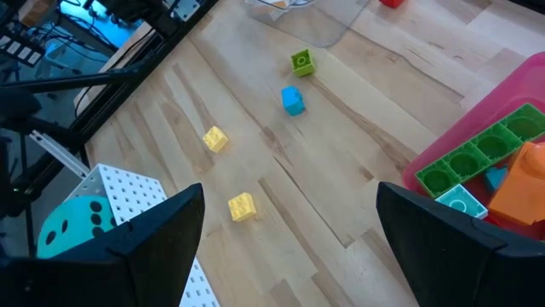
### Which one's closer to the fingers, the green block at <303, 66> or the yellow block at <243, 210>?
the yellow block

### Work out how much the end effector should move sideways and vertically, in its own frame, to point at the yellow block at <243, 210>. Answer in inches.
left: 2.0 inches; down: 6.5 inches

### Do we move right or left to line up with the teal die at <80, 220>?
left

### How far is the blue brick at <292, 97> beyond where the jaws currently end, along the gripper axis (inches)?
~12.4 inches

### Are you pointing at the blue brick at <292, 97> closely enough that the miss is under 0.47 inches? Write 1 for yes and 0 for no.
0

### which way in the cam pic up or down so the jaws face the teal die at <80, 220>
down

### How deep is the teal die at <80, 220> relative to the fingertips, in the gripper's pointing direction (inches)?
~7.7 inches

